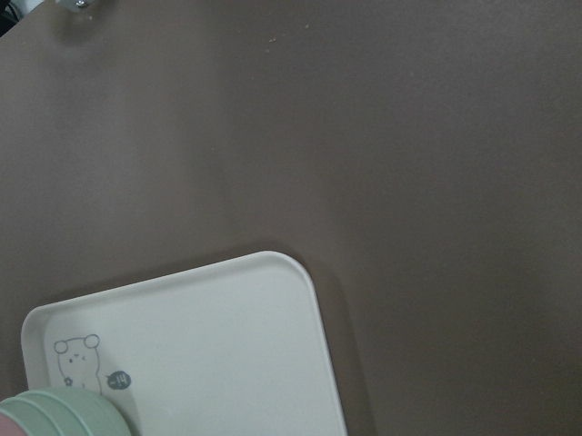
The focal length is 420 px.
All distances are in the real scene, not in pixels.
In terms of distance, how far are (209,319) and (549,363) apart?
0.233 m

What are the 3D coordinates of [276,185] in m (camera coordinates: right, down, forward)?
(-0.011, -0.023, 0.311)

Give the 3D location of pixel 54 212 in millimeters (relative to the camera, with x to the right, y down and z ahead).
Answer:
(-229, -4, 404)

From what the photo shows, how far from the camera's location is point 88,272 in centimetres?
38.6

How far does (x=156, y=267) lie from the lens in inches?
13.99

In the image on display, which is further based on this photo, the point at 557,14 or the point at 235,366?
the point at 235,366

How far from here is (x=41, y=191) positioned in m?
0.411

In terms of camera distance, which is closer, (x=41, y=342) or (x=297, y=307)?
(x=297, y=307)

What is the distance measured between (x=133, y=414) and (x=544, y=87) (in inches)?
15.58

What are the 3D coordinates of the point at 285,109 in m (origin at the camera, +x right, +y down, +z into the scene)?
(-0.005, -0.079, 0.308)

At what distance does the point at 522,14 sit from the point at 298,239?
0.197 metres

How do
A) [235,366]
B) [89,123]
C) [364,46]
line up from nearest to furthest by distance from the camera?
[364,46], [235,366], [89,123]

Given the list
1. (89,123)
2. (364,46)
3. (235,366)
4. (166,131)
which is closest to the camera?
(364,46)

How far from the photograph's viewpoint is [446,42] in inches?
10.39

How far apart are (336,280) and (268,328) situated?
65 mm

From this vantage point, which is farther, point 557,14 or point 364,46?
point 364,46

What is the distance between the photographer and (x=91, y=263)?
385mm

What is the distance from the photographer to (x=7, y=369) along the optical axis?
433mm

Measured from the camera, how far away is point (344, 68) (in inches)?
11.42

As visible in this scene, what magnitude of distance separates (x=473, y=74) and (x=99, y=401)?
37.2 centimetres

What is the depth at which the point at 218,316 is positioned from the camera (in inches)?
12.99

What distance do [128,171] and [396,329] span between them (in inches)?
10.10

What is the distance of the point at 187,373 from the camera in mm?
342
